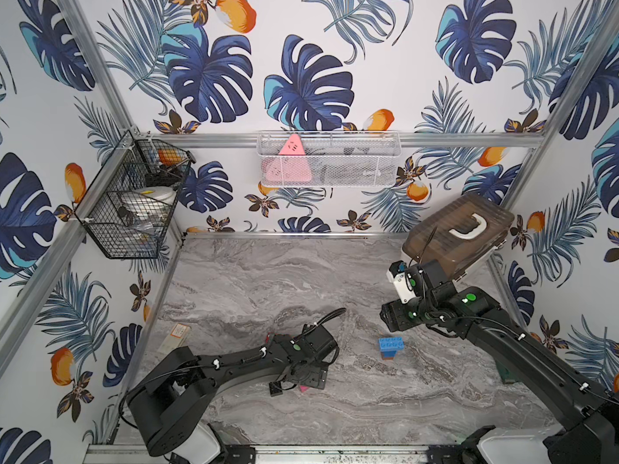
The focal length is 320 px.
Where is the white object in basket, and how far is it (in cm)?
(150, 206), 82.5 cm
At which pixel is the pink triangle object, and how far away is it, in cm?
(287, 166), 89.3 cm
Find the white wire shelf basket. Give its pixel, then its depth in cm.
(337, 158), 103.6 cm
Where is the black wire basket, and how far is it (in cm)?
(128, 211), 83.8 cm
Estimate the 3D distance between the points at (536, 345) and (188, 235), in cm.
118.4
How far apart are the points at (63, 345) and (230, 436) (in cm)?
42.9
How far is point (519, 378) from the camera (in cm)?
48.8
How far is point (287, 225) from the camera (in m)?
1.26
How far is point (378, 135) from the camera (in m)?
0.95
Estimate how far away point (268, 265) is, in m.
1.15
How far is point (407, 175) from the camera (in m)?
1.08
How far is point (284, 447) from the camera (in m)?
0.80
